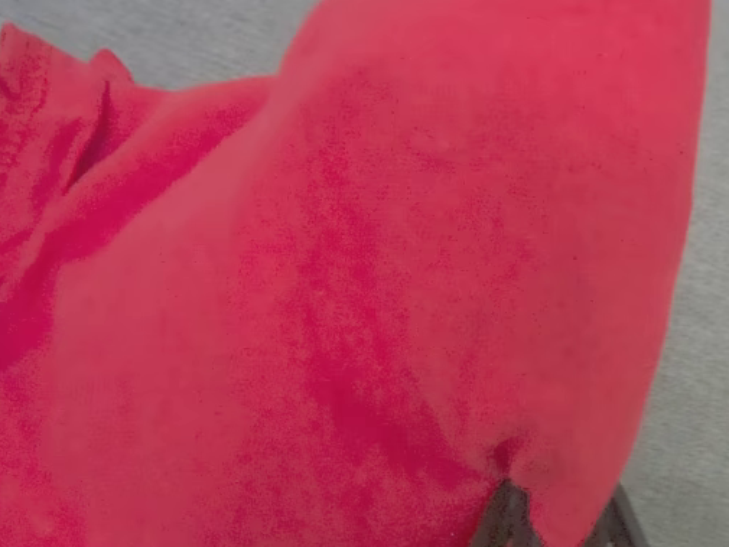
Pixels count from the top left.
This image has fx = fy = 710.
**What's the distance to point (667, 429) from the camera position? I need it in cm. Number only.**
20.3

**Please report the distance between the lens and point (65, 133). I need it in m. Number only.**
0.229

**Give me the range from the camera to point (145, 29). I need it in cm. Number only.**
28.9

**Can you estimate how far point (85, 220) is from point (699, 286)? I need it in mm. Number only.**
181

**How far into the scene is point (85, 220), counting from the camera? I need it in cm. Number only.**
21.1

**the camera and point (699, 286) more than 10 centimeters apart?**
yes

